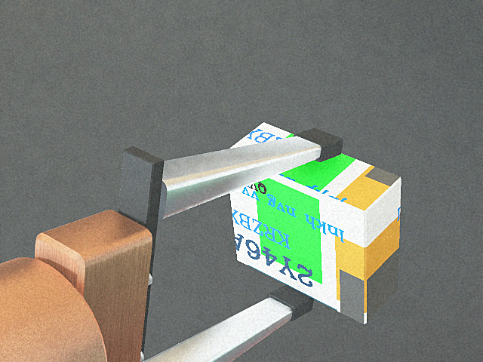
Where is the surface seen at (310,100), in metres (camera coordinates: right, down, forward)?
(0.119, -0.138, 1.637)

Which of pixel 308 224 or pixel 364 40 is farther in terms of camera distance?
pixel 364 40

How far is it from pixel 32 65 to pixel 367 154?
588 mm

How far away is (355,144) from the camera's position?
5.326 feet

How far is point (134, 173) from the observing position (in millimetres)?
338

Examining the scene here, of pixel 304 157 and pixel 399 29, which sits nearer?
pixel 304 157

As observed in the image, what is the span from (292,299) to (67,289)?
0.553ft

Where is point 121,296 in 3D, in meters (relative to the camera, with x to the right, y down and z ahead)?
(-0.042, 0.041, 0.335)

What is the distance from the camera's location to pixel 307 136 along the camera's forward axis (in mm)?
426

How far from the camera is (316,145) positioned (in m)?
0.418

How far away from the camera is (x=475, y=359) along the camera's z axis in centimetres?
154.8

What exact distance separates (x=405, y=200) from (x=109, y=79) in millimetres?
543

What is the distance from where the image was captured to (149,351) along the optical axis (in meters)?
1.514

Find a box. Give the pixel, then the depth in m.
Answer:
(323, 229), 0.426 m

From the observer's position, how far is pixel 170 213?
0.345 m

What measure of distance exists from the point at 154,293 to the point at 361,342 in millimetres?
344

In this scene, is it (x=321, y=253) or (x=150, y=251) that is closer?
(x=150, y=251)

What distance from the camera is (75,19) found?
164.3 cm
